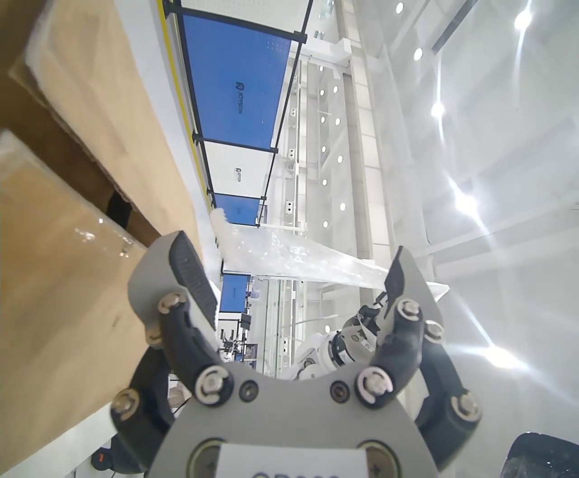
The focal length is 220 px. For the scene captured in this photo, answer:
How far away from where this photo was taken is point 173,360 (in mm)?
70

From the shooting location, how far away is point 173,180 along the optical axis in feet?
0.754

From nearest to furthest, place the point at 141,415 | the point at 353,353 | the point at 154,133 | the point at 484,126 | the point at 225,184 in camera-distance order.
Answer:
the point at 141,415, the point at 154,133, the point at 353,353, the point at 225,184, the point at 484,126

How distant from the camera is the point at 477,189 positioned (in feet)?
15.560

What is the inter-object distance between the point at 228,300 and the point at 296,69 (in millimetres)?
6590

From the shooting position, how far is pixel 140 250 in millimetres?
141

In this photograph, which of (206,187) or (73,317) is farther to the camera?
(206,187)

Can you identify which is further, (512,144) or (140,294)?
(512,144)

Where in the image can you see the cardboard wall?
(68, 280)

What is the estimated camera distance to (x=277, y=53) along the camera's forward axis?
1.927 meters

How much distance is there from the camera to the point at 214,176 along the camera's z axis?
12.120ft

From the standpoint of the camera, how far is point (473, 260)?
15.866 feet

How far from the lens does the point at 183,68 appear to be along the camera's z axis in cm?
207.4

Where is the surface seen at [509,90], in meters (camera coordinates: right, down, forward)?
(4.405, -3.082, 3.981)

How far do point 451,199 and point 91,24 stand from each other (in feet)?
21.734

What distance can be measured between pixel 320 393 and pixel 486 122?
663.1 cm

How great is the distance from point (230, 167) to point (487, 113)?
18.325 ft

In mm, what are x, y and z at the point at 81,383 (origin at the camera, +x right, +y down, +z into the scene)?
(-127, 85, 117)
